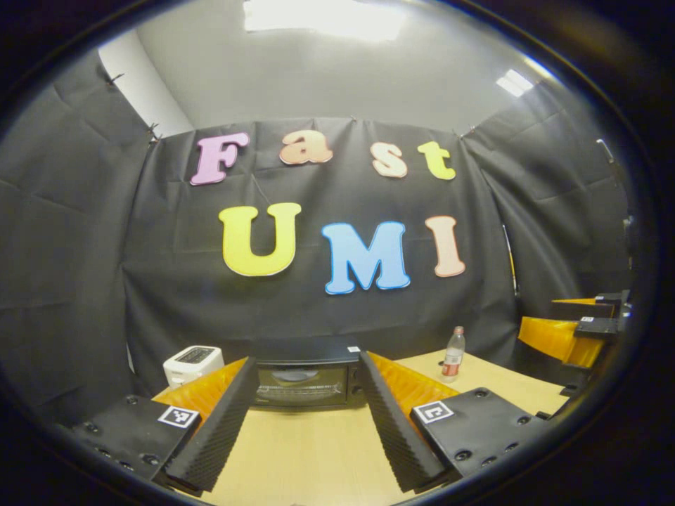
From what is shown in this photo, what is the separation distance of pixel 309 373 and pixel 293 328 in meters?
0.366

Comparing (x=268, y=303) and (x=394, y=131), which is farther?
(x=394, y=131)

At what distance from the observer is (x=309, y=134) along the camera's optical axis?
41.73 inches

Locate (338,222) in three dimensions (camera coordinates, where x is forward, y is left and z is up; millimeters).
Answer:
(958, -7, 149)

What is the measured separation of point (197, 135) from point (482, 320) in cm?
198.4

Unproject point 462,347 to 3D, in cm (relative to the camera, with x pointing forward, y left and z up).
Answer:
(60.3, -43.1, -34.4)

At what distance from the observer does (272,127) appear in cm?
105.4

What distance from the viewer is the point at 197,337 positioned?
75.0cm

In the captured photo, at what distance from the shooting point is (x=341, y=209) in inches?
38.22

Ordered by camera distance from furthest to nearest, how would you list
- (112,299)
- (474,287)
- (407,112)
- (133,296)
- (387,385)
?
1. (407,112)
2. (474,287)
3. (133,296)
4. (112,299)
5. (387,385)

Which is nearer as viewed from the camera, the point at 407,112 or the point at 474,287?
the point at 474,287

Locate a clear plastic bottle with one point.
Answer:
(452, 353)

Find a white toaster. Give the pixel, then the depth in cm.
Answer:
[192,363], 46.9 cm

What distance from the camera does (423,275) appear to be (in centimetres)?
97.5

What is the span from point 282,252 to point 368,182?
0.549 m

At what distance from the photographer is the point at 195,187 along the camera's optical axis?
89.0 cm

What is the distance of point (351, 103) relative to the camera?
6.039ft

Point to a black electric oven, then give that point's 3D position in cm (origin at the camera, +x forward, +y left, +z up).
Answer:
(301,376), at (48.2, 7.9, -35.3)

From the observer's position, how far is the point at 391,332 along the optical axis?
0.904 meters

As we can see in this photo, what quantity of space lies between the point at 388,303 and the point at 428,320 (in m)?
0.227
